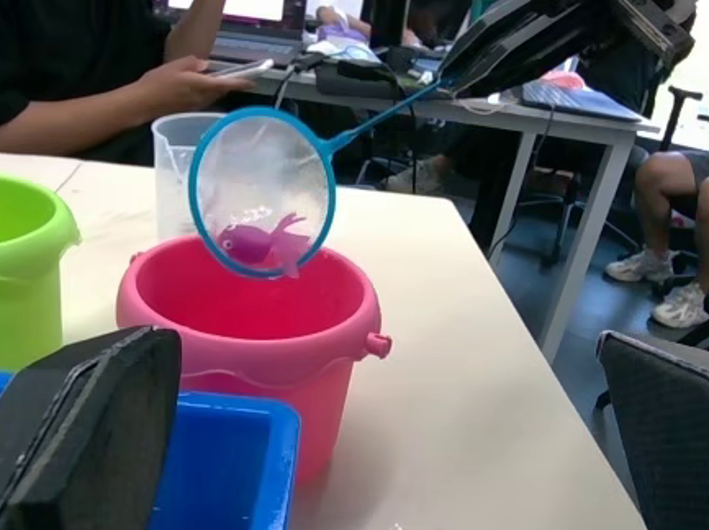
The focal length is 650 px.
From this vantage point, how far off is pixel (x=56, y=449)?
Approximately 6.2 cm.

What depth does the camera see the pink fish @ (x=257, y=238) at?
Approximately 30.6 cm.

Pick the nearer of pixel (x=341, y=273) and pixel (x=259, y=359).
Pixel (x=259, y=359).

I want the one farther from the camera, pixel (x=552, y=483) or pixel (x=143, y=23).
Pixel (x=143, y=23).

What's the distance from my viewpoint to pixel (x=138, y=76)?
Approximately 105.0 cm.

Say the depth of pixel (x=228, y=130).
Approximately 29.6 cm.

